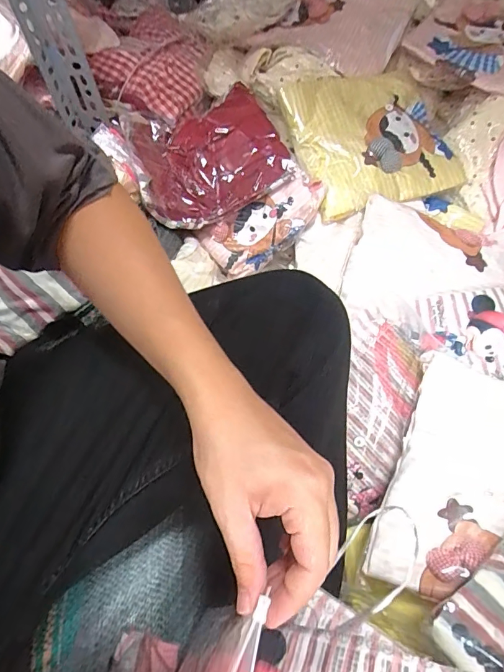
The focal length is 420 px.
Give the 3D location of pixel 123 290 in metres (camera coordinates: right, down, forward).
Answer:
(-0.092, -0.032, 0.298)

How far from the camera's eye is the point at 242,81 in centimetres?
69.5

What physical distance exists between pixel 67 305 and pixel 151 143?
0.30 metres

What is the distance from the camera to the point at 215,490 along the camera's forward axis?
0.24 metres

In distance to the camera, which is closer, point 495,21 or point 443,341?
point 443,341

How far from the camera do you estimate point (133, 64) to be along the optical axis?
0.72 m

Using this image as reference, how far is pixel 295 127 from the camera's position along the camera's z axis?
0.63 metres

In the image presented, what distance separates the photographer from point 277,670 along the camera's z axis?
0.31 meters

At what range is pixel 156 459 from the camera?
0.34 m

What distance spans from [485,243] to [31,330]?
2.027 feet

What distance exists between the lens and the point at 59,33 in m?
0.59

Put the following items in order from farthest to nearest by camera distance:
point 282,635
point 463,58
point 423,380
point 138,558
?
1. point 463,58
2. point 423,380
3. point 138,558
4. point 282,635

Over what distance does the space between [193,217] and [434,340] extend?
15.29 inches

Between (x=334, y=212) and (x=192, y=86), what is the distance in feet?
1.14

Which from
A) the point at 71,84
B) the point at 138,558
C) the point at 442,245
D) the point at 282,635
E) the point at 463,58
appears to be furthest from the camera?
the point at 463,58

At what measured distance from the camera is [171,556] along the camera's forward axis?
420mm

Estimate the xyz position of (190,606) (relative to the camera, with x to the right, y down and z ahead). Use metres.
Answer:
(-0.060, 0.267, 0.412)

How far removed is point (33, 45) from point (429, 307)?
654mm

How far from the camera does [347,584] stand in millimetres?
463

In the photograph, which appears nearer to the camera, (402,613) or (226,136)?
(402,613)

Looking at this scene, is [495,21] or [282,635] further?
[495,21]

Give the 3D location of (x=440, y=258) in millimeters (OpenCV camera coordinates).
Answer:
(251, -104, 557)

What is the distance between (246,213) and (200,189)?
0.08 meters
